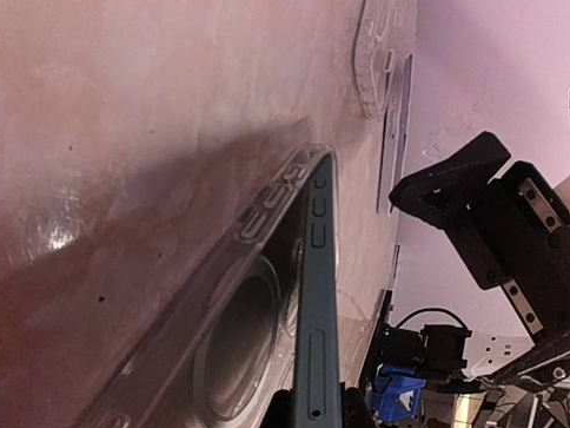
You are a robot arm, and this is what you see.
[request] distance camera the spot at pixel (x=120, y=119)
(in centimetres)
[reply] roughly 6.4 centimetres
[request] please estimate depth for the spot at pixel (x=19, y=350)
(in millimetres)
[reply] roughly 50 millimetres
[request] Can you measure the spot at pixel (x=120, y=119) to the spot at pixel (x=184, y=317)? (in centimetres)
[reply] roughly 4.9 centimetres
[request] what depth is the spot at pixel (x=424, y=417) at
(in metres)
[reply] roughly 3.485 metres
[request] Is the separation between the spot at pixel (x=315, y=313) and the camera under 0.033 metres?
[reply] no
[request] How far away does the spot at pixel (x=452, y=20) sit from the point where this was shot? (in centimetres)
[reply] roughly 54.8 centimetres
